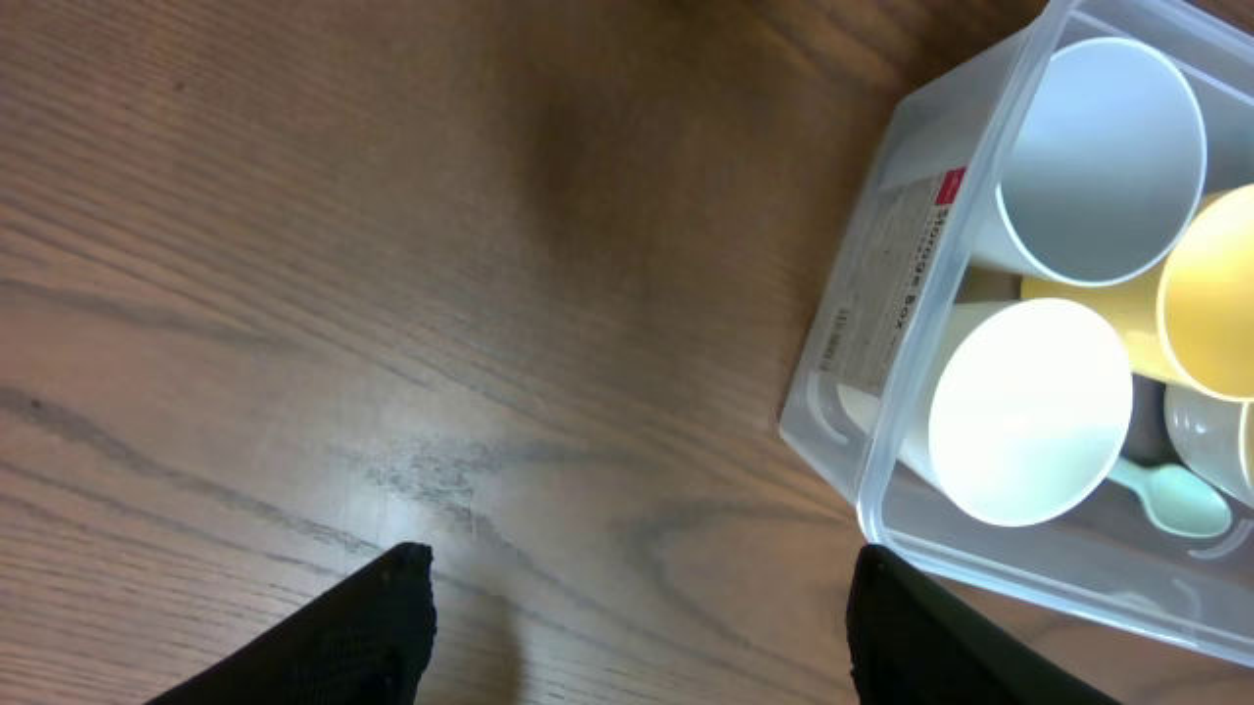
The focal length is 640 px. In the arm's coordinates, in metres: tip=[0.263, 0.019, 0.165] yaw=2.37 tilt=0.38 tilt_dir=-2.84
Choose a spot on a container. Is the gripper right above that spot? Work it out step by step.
Container: at (1125, 566)
Where the gripper would land: (548, 385)
Gap right in the picture ~ 0.298 m
Gap up in the picture ~ -0.102 m
Picture right, in the arm's axes = (cos(yaw), sin(yaw)) = (cos(2.37), sin(2.37)) = (-0.717, 0.697)
Picture up, in the arm's axes = (-sin(yaw), cos(yaw)) = (-0.697, -0.717)
Move = gap right * picture right + gap up * picture up = 0.298 * (-0.717, 0.697) + (-0.102) * (-0.697, -0.717) = (-0.143, 0.281) m
New position = tip + move = (0.263, 0.019) + (-0.143, 0.281) = (0.120, 0.300) m
Distance to move = sqrt((-0.143)**2 + 0.281**2) = 0.315 m
Lined up (within 0.02 m)? 0.315 >= 0.02, so no
